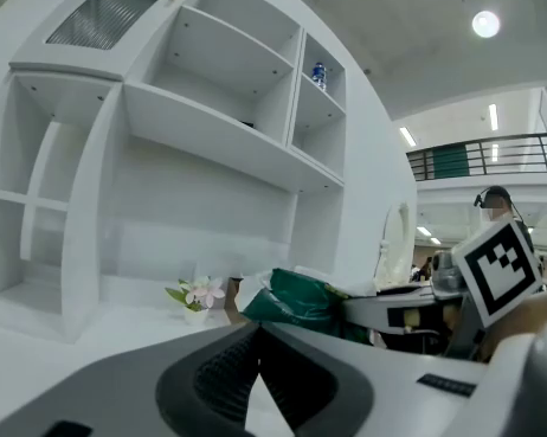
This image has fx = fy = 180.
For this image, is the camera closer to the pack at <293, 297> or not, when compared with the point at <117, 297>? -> yes
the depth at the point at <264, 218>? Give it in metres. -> 0.731 m
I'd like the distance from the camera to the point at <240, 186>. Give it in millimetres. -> 674 mm
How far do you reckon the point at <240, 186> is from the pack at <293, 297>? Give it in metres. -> 0.558 m
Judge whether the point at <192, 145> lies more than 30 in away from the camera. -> no
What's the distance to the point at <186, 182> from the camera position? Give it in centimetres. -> 55.9 cm
